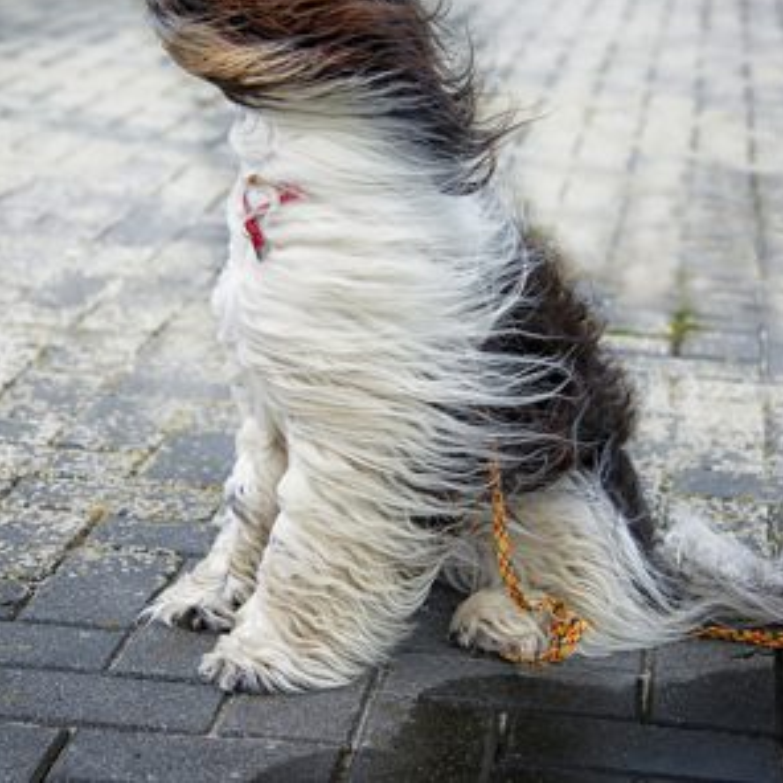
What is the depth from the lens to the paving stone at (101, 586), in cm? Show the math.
Edge pixels: (22, 618), (181, 559)
Actual span parallel to the image plane ≈ 34.2 cm
Apparent span = √((181 − 22)² + (618 − 559)²) = 170 px
Focal length ≈ 1820 px
Depth = focal length × actual span ÷ apparent span = 1820 × 34.2 ÷ 170 = 366.1 cm
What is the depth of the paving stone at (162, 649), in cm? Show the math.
Edge pixels: (111, 669), (214, 637)
Actual span parallel to the image plane ≈ 20.0 cm
Apparent span = √((214 − 111)² + (669 − 637)²) = 108 px
Depth = focal length × actual span ÷ apparent span = 1820 × 20.0 ÷ 108 = 337.0 cm
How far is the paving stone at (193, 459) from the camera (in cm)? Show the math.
Edge pixels: (155, 453), (231, 466)
Actual span parallel to the image plane ≈ 18.6 cm
Apparent span = √((231 − 155)² + (466 − 453)²) = 77 px
Depth = focal length × actual span ÷ apparent span = 1820 × 18.6 ÷ 77 = 439.6 cm
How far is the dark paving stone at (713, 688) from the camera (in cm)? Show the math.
Edge pixels: (653, 680), (775, 691)
Actual span parallel to the image plane ≈ 22.0 cm
Apparent span = √((775 − 653)² + (691 − 680)²) = 122 px
Depth = focal length × actual span ÷ apparent span = 1820 × 22.0 ÷ 122 = 328.2 cm
